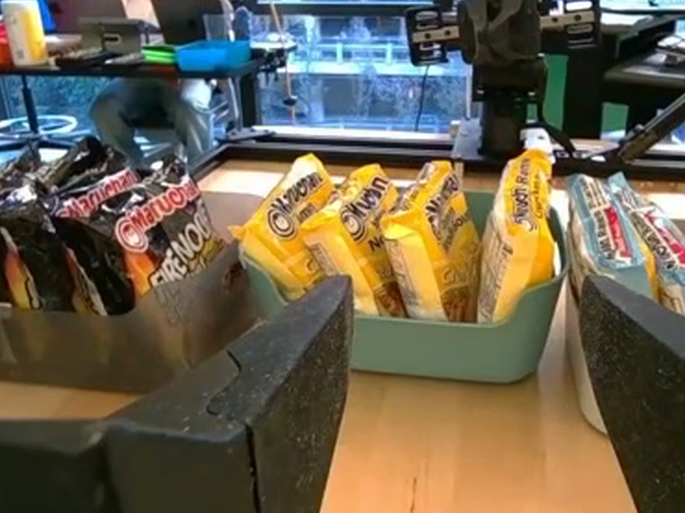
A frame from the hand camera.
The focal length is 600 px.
fingertip-nearest of the teal tray at pixel (404, 339), the dark grey tray at pixel (32, 339): the teal tray
